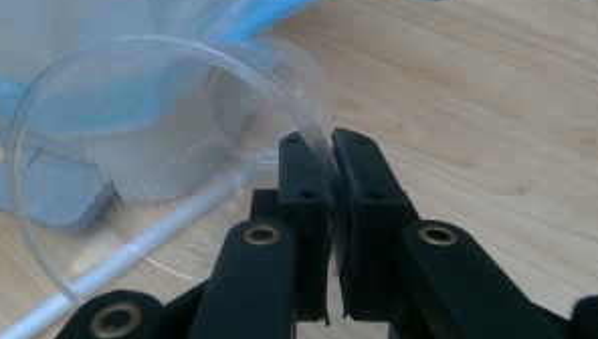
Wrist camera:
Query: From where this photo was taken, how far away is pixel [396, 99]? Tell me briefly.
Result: 31.8 cm from the camera.
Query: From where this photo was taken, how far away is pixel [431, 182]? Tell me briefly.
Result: 28.1 cm from the camera.
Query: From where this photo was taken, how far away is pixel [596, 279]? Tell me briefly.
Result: 25.0 cm from the camera.
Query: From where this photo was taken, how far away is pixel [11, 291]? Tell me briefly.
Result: 23.5 cm from the camera.
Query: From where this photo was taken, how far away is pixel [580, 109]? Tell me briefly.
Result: 31.8 cm from the camera.
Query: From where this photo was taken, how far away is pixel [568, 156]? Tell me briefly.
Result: 29.5 cm from the camera.
